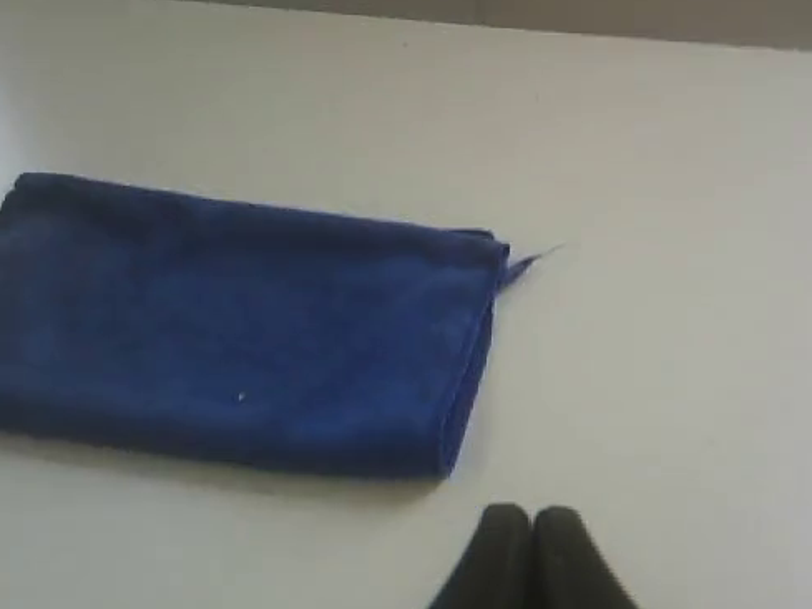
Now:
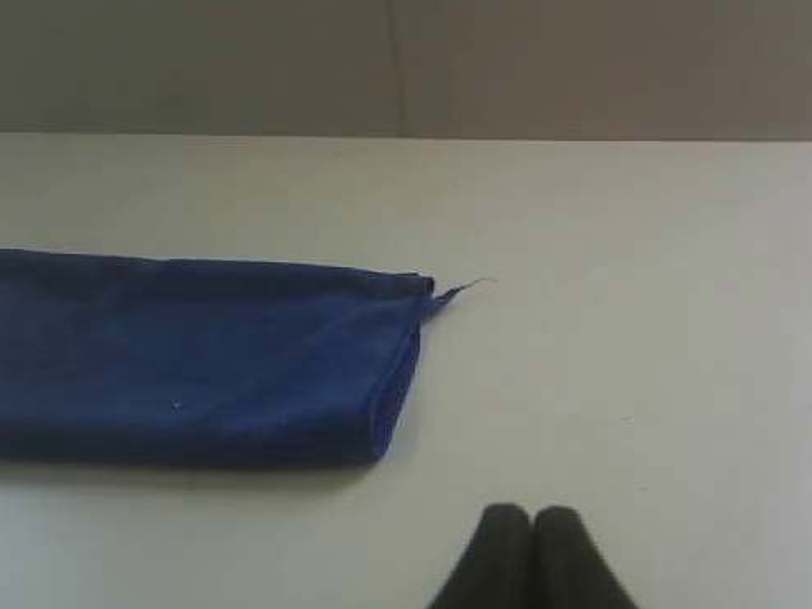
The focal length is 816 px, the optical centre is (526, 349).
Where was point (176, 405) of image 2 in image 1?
[239, 394]
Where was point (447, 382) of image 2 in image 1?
[520, 375]
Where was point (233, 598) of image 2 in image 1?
out of view
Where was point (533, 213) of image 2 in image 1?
[619, 144]
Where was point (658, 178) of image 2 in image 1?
[763, 100]
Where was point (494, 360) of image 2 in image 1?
[570, 349]
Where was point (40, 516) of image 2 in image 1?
[108, 516]
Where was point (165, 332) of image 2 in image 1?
[225, 294]
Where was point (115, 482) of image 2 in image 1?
[180, 478]
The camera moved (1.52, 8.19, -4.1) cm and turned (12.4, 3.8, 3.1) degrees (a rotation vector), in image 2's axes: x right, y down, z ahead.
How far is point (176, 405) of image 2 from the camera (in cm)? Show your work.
Same point in image 1: (239, 394)
Lens distortion: small
Without the rotation = (239, 394) rotated by (-12.4, -3.8, -3.1) degrees = (172, 598)
Shift in y = 598 - 405 = 193 px
Pixels from centre = 598 - 349 = 249 px
Depth = (focal length · move down - pixels from centre · move ahead) / shift = (816 · 8.19 - 249 · (-4.1)) / 193 = (6683.04 - (-1020.9)) / 193 = 7703.94 / 193 = 39.9 cm
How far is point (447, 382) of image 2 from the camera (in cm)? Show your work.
Same point in image 1: (520, 375)
Lens distortion: small
Without the rotation = (520, 375) rotated by (-12.4, -3.8, -3.1) degrees = (471, 558)
Shift in y = 558 - 382 = 176 px
Pixels from centre = 558 - 349 = 209 px
Depth = (focal length · move down - pixels from centre · move ahead) / shift = (816 · 8.19 - 209 · (-4.1)) / 176 = (6683.04 - (-856.9)) / 176 = 7539.94 / 176 = 42.8 cm
